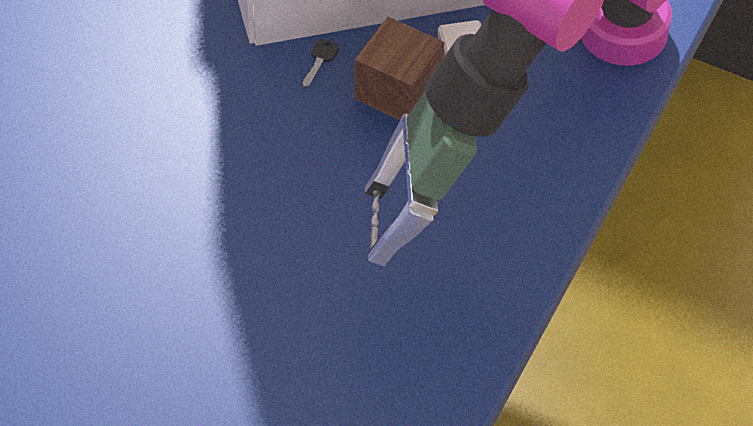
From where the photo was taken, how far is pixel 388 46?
1708 mm

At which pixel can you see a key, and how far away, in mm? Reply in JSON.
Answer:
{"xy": [321, 57], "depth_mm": 1767}

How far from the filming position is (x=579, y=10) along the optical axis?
55.06 inches

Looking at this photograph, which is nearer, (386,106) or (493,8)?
(493,8)

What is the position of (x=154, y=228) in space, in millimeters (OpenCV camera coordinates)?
(-180, 13, 1665)

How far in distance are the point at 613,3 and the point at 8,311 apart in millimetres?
567

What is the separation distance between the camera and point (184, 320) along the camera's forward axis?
1615mm

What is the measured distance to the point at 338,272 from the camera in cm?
164.3

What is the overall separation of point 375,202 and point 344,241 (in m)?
0.09

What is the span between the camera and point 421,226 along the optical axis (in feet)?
4.90

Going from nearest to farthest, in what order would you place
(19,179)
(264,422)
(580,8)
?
(580,8), (264,422), (19,179)

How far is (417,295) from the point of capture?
5.353ft

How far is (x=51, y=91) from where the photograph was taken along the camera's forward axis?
1745 mm

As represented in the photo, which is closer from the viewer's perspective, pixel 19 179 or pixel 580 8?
pixel 580 8

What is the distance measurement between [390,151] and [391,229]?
82mm

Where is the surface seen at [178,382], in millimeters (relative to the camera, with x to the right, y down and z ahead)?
(-154, 131, 1583)

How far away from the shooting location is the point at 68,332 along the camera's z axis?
5.272 ft

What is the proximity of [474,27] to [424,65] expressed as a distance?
0.10 m
